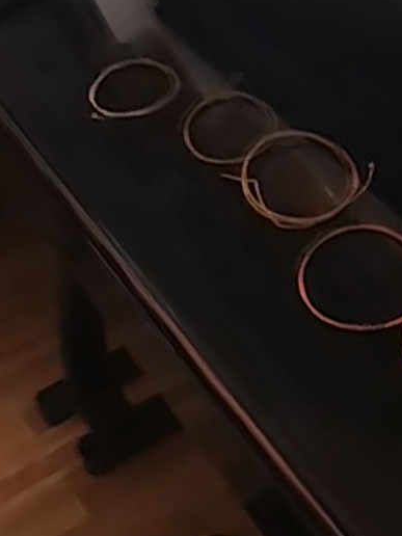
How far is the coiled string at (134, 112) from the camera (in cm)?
55.8
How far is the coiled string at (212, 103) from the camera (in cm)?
52.3
